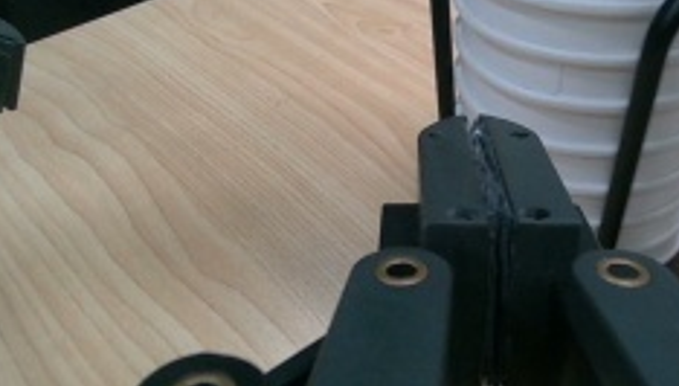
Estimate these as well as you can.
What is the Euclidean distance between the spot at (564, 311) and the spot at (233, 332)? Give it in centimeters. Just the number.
17.7
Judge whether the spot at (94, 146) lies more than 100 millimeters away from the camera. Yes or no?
Yes
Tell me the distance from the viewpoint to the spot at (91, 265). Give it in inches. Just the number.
10.6
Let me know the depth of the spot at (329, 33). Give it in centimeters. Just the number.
38.6
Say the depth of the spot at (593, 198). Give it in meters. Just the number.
0.185
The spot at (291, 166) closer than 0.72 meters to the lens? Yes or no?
Yes
